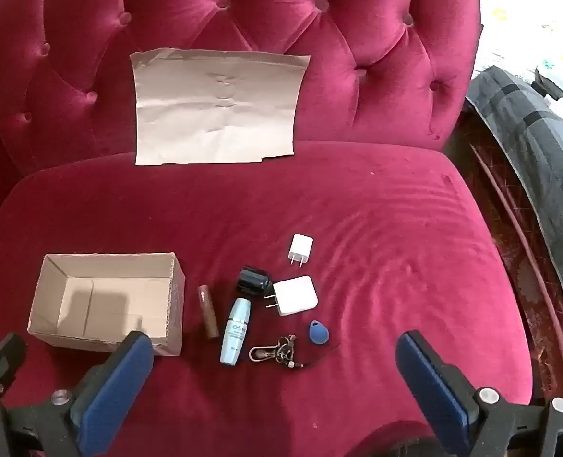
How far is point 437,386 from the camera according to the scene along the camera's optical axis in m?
0.07

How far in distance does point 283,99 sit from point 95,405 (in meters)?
0.55

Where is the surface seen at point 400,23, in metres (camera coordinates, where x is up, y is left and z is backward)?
(0.405, -0.230, -0.441)

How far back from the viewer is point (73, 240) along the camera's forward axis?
0.41 m

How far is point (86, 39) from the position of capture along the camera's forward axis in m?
0.38

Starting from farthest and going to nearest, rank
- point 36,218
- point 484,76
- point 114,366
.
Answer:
point 484,76 → point 36,218 → point 114,366

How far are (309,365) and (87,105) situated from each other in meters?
0.61

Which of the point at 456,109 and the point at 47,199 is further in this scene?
the point at 456,109

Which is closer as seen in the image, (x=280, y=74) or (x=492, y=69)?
(x=280, y=74)

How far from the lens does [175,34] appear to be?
16.22 inches

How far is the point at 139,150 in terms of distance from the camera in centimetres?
50.6

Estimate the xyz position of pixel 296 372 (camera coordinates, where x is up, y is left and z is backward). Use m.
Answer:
(-0.178, -0.020, -0.336)

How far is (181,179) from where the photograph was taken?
0.49 m

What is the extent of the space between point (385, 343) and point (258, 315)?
178mm

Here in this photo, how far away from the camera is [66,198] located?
1.513ft

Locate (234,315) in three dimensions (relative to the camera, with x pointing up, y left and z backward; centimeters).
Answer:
(-10.8, 5.8, -35.5)

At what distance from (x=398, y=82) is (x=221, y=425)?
0.65 meters

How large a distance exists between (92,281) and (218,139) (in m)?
0.33

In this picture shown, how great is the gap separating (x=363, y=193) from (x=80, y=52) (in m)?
0.60

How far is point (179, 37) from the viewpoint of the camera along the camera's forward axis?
0.42 metres

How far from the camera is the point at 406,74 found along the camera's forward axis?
500mm

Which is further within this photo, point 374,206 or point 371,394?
point 374,206

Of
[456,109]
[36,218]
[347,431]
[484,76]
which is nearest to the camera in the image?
[347,431]
